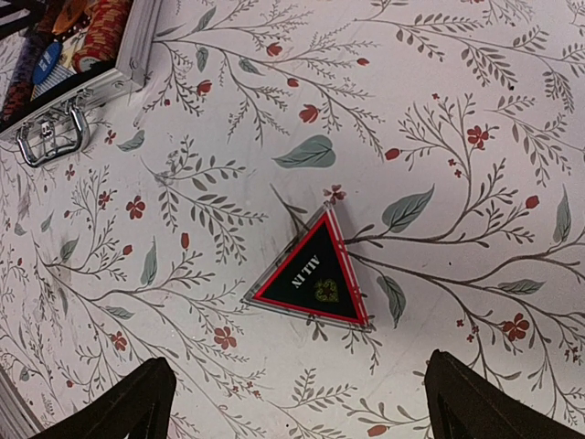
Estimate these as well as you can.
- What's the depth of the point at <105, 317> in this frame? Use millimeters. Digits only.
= 192
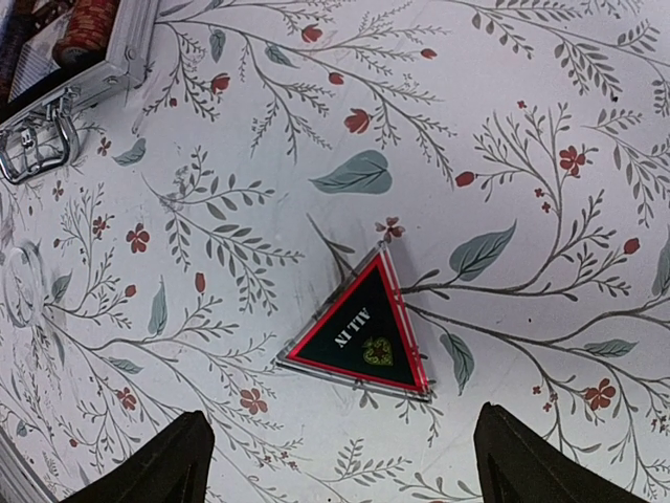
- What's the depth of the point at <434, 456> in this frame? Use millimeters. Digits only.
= 138
